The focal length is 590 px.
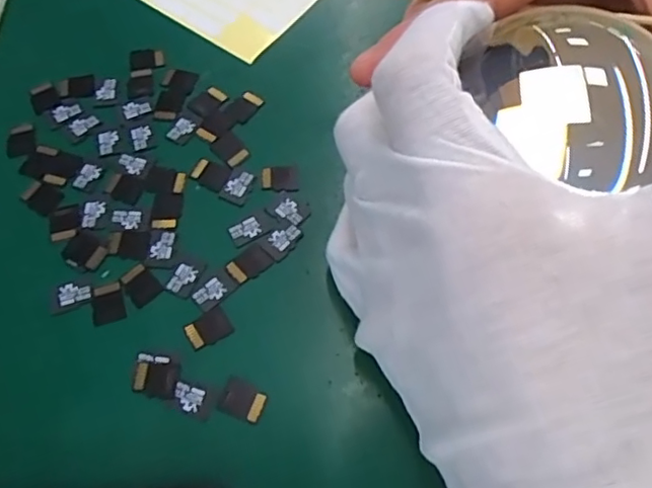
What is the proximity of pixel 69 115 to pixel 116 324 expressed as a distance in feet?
0.318

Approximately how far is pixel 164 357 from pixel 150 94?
0.376ft

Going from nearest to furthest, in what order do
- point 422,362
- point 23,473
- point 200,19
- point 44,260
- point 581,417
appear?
point 581,417 → point 422,362 → point 23,473 → point 44,260 → point 200,19

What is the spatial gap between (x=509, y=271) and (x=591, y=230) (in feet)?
0.077

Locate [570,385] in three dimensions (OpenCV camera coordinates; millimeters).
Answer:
(53, 31, 127)

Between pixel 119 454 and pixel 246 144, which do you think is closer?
pixel 119 454

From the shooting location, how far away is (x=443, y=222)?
13.7 centimetres

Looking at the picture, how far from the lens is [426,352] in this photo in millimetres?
150

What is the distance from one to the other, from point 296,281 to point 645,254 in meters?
0.114

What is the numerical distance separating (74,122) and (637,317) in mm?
217

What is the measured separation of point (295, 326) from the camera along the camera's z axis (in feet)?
0.663

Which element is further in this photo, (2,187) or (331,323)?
(2,187)

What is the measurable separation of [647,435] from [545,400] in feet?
0.070

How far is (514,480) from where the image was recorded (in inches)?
5.18

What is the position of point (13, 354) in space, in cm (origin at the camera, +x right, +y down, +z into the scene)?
(-10.4, 3.7, 19.7)

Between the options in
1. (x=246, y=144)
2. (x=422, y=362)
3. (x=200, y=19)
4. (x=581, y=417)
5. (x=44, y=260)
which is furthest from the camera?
(x=200, y=19)

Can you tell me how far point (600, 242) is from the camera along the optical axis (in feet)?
0.436

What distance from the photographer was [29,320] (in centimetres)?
20.3

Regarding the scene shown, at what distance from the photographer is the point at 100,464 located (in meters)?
0.181

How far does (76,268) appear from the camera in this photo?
212 millimetres

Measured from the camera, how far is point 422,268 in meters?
0.142

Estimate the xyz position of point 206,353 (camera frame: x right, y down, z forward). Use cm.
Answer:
(-4.0, 3.7, 19.8)
